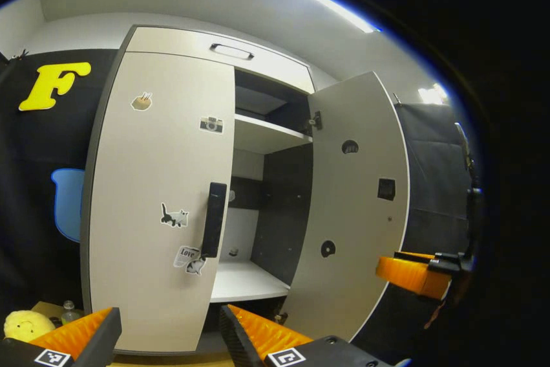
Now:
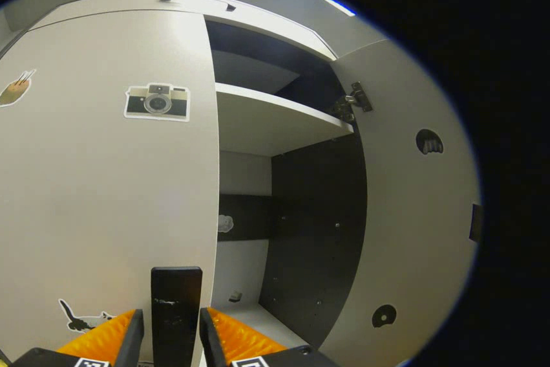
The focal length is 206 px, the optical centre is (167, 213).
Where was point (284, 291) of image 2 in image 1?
[267, 246]
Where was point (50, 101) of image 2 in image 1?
[166, 116]
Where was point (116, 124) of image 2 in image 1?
[194, 135]
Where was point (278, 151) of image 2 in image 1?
[269, 151]
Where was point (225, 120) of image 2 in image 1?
[238, 135]
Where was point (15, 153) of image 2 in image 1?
[149, 135]
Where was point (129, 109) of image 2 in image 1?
[200, 127]
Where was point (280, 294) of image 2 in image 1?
[264, 249]
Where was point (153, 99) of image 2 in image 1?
[210, 123]
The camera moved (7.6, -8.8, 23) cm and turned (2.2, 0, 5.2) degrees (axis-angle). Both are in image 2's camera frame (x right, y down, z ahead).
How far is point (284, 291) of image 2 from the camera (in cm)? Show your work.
Same point in image 1: (267, 246)
Lens distortion: too large to triangulate
Depth by eye ≈ 39.6 cm
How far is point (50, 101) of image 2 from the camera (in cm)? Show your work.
Same point in image 1: (166, 116)
Lens distortion: too large to triangulate
Depth by eye ≈ 12.8 cm
